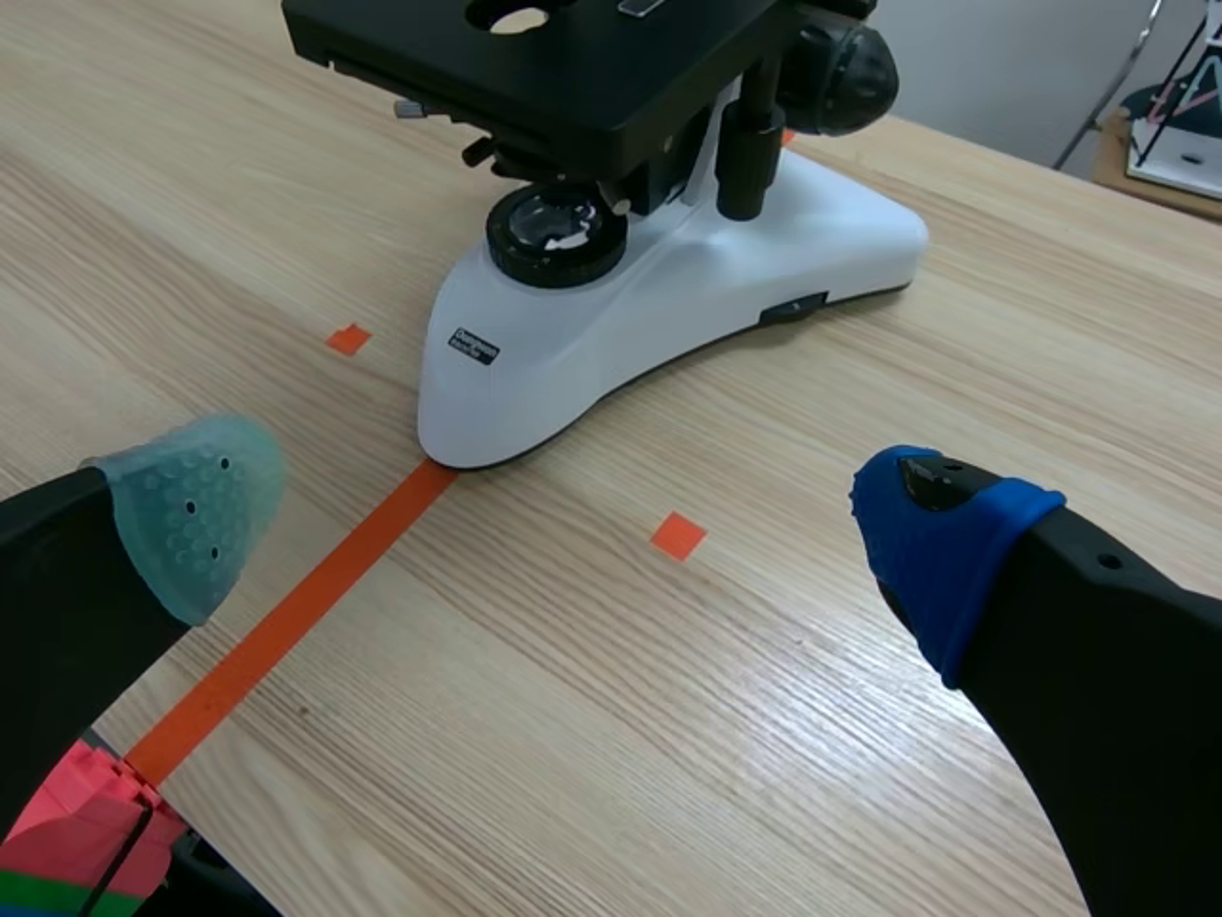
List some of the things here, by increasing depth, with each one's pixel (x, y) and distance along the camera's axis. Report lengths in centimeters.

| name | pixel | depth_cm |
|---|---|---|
| red plastic block | [88, 805] | 24.2 |
| orange tape strip | [195, 715] | 29.4 |
| orange tape square | [678, 535] | 34.5 |
| white and black microscope | [661, 213] | 36.5 |
| orange tape square | [348, 341] | 41.2 |

